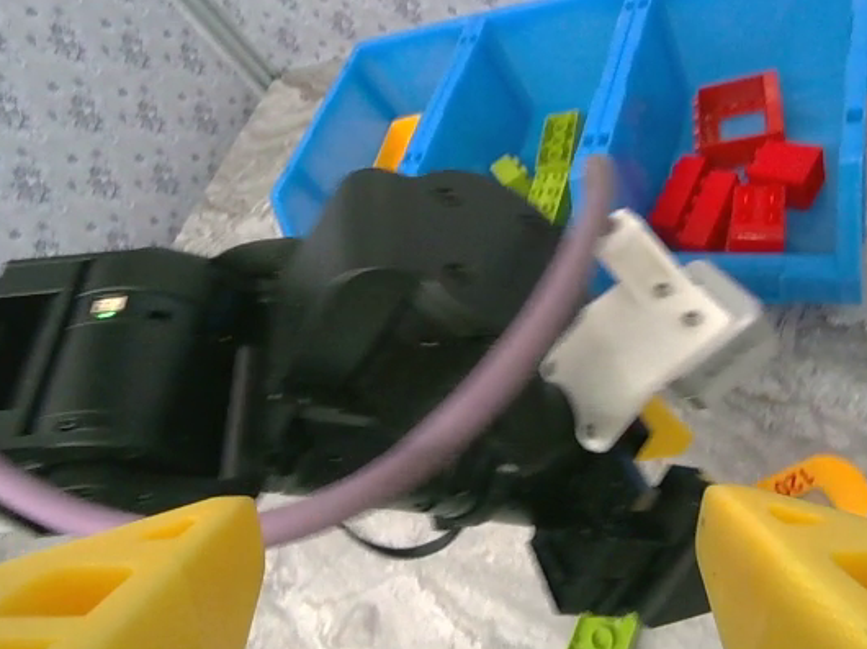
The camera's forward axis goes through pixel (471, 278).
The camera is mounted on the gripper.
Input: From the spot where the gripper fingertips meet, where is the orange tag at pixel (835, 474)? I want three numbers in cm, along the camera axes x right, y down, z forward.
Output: [18.3, 6.4, 22.8]
